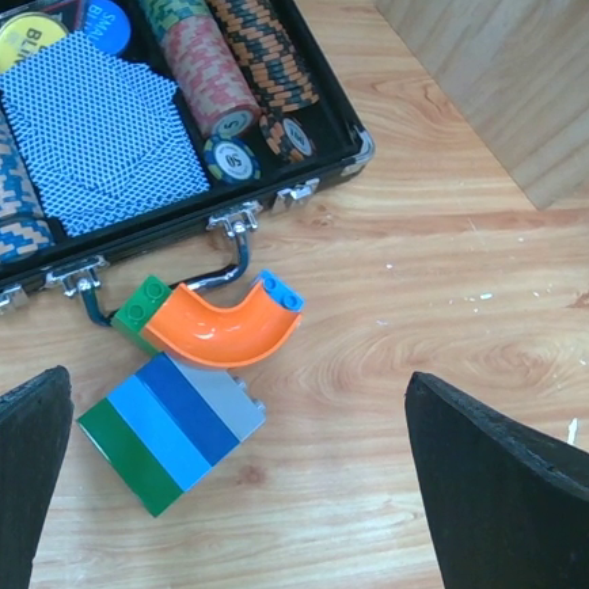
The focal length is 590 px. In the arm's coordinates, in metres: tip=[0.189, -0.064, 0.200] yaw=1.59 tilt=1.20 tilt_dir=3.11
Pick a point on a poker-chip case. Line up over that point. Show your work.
Poker-chip case: at (227, 208)
Where the gripper would land: (192, 441)
Gap right in the image ≈ 0.015 m
Gap up in the image ≈ 0.132 m
Image right, in the arm's axes = (cos(yaw), sin(yaw)) = (cos(1.59), sin(1.59)) = (-0.019, 1.000)
Image up, in the arm's axes = (-sin(yaw), cos(yaw)) = (-1.000, -0.019)
Move = gap right × image right + gap up × image up = 0.015 × (-0.019, 1.000) + 0.132 × (-1.000, -0.019) = (-0.132, 0.012) m
Target = tip + move = (0.189, -0.064) + (-0.132, 0.012) = (0.057, -0.052) m
Distance to move = √((-0.132)² + 0.012²) = 0.133 m
Already lined up (within 0.02 m)? 0.133 ≥ 0.02, so no
